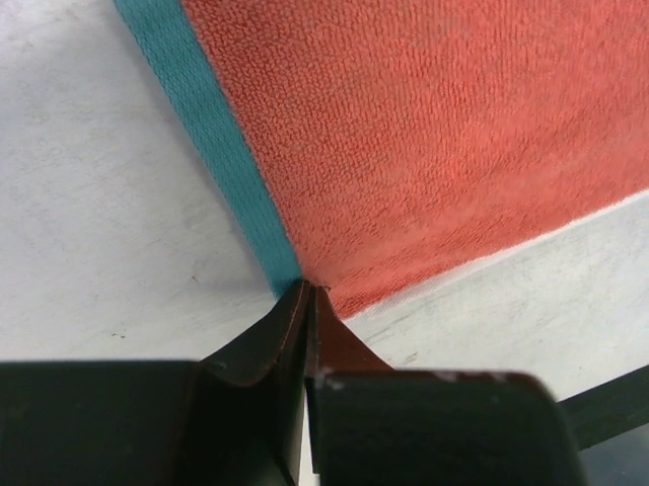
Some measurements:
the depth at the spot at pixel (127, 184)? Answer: approx. 11.2 cm
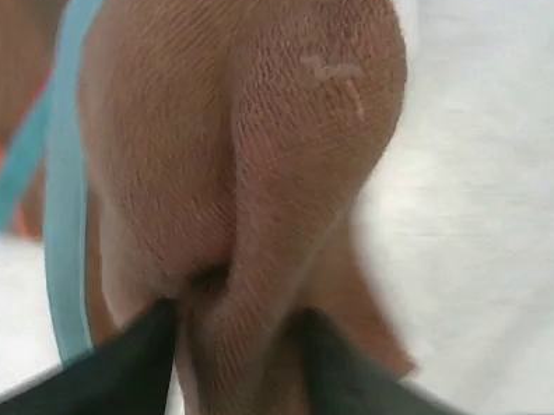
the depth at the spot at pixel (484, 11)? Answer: approx. 26.2 cm
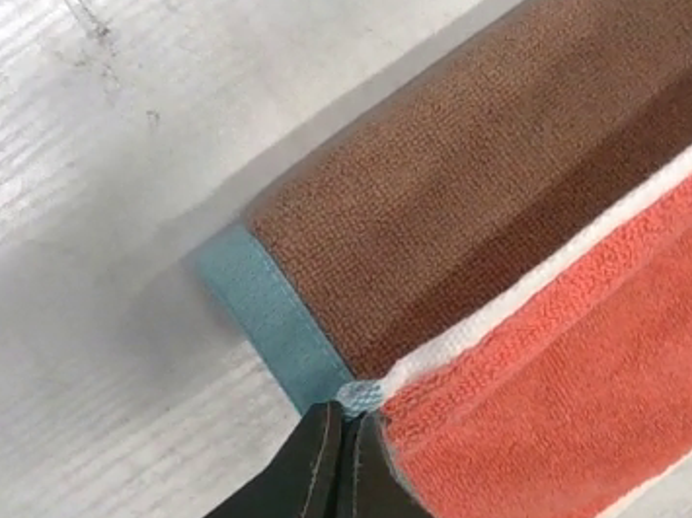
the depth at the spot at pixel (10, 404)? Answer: approx. 18.8 cm
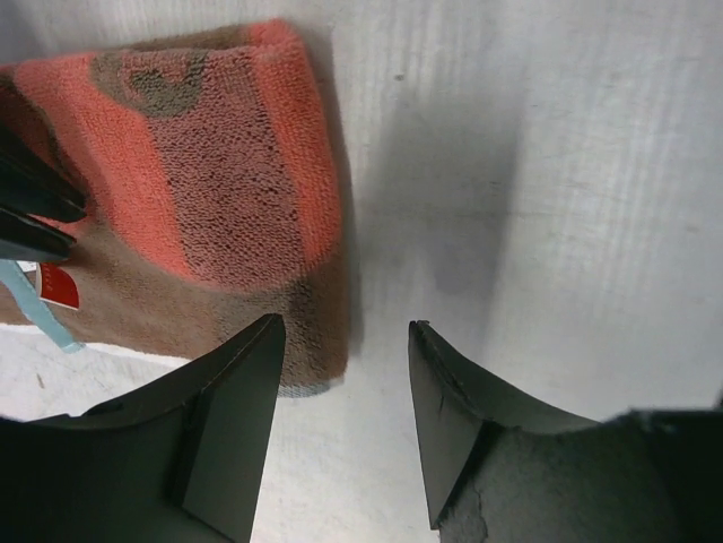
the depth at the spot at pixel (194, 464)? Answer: approx. 7.3 cm
